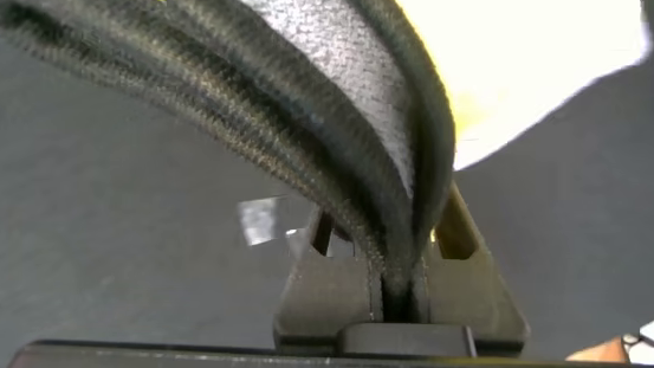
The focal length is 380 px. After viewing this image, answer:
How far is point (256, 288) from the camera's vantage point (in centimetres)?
23.8

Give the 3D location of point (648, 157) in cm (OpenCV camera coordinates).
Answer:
(23.5, -1.9, 26.9)

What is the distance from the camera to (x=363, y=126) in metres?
0.068

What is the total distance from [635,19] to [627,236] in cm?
15.4

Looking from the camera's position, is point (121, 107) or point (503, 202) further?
point (503, 202)

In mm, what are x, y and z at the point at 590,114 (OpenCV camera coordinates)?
(187, -49, 262)

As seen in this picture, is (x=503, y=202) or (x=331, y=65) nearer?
(x=331, y=65)

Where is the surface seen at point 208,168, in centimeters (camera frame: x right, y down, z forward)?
(-7.0, -0.9, 23.1)

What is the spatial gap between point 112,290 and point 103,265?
16 mm

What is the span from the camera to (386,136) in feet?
0.233

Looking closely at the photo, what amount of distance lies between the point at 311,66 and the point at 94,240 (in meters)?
0.213

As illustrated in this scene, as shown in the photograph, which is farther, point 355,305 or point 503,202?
point 503,202

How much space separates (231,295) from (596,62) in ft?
0.959

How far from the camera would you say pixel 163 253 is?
22.9 cm

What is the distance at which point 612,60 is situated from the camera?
0.854ft

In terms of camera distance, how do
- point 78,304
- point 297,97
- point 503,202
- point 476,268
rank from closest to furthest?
point 297,97 → point 476,268 → point 78,304 → point 503,202

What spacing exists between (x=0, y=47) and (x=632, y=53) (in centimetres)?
40.0

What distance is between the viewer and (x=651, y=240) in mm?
271

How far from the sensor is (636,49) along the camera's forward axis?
0.859ft

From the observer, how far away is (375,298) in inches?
3.12

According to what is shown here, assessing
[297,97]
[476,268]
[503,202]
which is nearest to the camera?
[297,97]

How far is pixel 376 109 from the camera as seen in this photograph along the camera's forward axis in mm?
69
